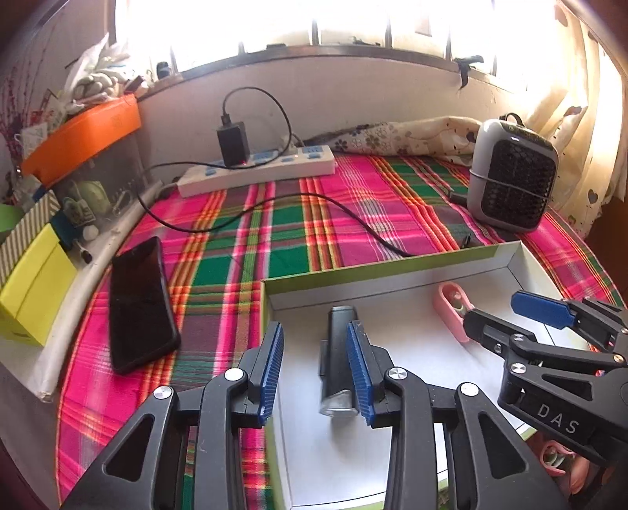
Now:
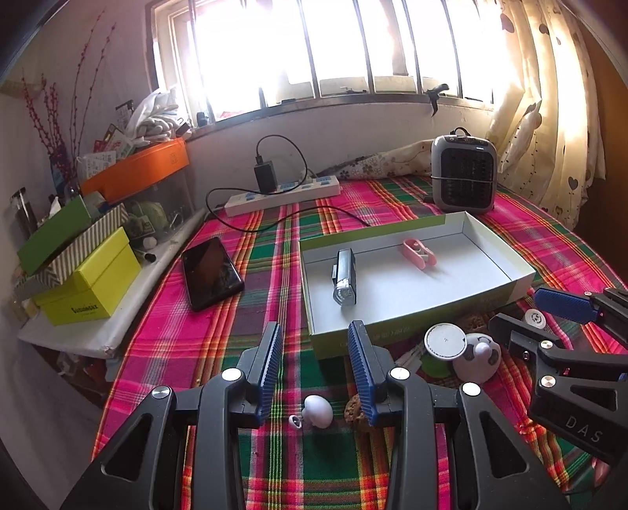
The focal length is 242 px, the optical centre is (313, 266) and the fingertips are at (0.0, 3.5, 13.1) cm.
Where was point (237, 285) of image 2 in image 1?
[168, 342]
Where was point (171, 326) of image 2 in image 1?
[96, 389]
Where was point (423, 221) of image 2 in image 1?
[466, 253]
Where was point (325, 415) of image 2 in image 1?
out of view
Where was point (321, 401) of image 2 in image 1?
out of view
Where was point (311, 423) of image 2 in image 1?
out of view
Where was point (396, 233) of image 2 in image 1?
[424, 270]
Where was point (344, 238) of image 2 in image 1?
[343, 277]
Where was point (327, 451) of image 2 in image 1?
out of view
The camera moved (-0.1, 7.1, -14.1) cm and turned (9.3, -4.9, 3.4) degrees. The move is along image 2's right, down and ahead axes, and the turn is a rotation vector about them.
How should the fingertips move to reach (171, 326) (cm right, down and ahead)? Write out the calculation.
Same point in image 1: (96, 389)
Lens distortion: too large to triangulate
Depth by eye ≈ 27.2 cm
Right of the camera ≈ -18.7 cm
Down from the camera ≈ 7.9 cm
From the fingertips = (right, down, depth) - fingertips = (-18.7, 7.9, 27.2) - (0.0, 3.5, 13.1) = (-18.7, 4.4, 14.1) cm
Between the fingers? no
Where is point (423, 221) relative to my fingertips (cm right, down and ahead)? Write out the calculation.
Same point in image 1: (466, 253)
Lens distortion: too large to triangulate
Depth by eye ≈ 31.0 cm
Right of the camera ≈ 15.3 cm
Down from the camera ≈ -6.2 cm
From the fingertips = (right, down, depth) - fingertips = (15.3, -6.2, 31.0) - (0.0, 3.5, 13.1) = (15.3, -9.7, 17.9) cm
Between the fingers? no
